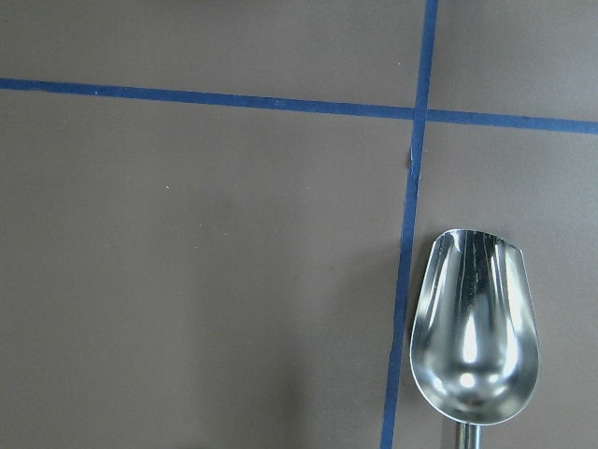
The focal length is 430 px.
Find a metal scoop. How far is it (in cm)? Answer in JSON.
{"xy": [474, 354], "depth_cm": 34.3}
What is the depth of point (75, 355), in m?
0.391
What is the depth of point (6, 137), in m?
0.393
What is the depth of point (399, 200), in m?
0.369
